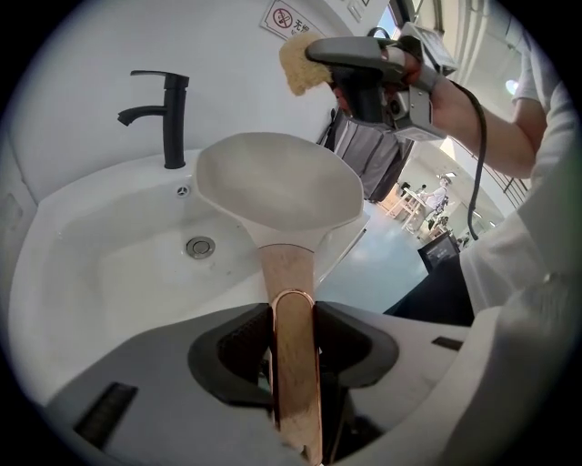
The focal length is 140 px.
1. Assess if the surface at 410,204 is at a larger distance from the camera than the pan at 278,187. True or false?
True.
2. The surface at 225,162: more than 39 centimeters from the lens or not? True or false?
False.
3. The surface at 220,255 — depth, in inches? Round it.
Roughly 10 inches from the viewpoint.
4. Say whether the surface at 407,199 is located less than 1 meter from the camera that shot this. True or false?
False.
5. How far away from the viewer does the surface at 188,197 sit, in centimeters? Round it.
Maybe 24 centimeters.
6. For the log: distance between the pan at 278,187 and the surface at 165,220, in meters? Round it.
roughly 0.26 meters
